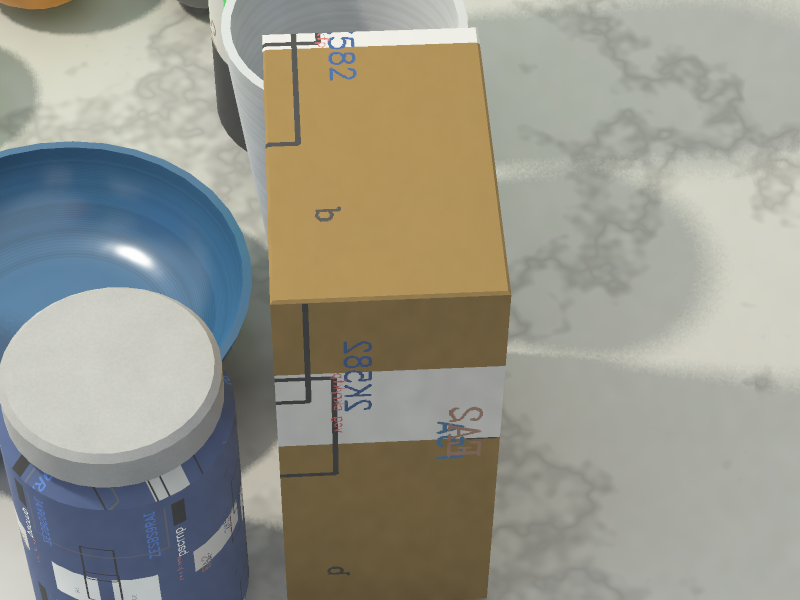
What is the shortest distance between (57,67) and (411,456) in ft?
0.953

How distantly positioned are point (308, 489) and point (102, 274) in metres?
0.168

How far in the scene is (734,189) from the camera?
779 millimetres

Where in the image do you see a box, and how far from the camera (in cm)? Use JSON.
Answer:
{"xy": [385, 311], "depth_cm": 54.9}

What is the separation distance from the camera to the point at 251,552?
674mm

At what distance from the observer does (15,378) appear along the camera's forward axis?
574mm

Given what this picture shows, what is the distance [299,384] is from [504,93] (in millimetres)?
270

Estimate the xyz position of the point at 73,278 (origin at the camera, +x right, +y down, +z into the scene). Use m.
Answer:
(-0.117, -0.008, 0.742)

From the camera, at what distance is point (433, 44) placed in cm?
60.6

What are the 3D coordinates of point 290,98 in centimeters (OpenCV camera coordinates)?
(-3.1, -5.7, 59.2)

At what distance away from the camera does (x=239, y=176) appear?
780mm

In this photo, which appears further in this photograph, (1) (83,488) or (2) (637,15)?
(2) (637,15)

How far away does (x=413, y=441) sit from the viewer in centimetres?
59.5

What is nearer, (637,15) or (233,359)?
(233,359)

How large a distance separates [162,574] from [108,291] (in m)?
0.083

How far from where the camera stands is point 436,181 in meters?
0.572

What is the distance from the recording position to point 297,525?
24.58 inches

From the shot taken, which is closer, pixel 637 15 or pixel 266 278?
pixel 266 278
